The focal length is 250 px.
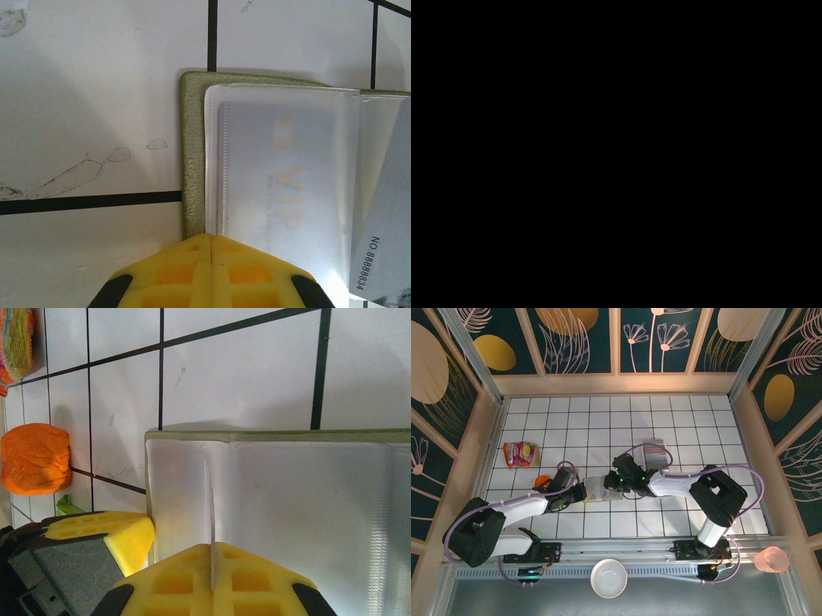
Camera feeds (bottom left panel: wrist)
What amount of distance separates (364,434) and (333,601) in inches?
2.58

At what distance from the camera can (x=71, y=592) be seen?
13.8 cm

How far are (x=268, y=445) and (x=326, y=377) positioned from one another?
0.116ft

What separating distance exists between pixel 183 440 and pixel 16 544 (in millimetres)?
114

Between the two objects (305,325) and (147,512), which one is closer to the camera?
(305,325)

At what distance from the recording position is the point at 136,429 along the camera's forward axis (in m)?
0.187

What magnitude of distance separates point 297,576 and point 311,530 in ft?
0.127

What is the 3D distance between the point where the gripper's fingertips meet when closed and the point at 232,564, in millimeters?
21

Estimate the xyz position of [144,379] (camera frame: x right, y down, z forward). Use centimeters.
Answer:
(-4.2, -6.0, 17.5)

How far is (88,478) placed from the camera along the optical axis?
0.244 meters

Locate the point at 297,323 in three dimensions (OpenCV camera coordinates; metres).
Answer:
(0.039, -0.060, 0.107)

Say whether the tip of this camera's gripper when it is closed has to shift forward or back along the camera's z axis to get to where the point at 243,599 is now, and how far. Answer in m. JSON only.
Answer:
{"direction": "back", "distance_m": 0.035}

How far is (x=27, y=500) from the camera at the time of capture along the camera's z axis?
382 mm

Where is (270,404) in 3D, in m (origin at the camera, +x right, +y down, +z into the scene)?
(0.030, -0.028, 0.118)

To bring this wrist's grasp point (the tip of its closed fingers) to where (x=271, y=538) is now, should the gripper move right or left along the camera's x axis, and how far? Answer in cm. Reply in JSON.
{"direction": "right", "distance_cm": 2.7}

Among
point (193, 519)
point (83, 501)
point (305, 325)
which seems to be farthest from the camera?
point (83, 501)

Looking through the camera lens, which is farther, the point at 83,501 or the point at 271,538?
the point at 83,501

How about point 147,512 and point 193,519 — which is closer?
point 193,519

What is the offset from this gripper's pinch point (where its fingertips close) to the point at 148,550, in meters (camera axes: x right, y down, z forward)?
(-0.040, 0.022, 0.075)

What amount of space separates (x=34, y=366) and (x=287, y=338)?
1.076 ft

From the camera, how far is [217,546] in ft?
0.282

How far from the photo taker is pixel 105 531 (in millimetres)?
150

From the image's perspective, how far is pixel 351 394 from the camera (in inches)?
3.79

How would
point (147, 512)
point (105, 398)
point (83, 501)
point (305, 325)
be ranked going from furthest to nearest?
point (83, 501) > point (105, 398) > point (147, 512) > point (305, 325)

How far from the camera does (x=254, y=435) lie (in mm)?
119

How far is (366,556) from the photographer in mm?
90

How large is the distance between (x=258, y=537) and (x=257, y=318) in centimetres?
10.2
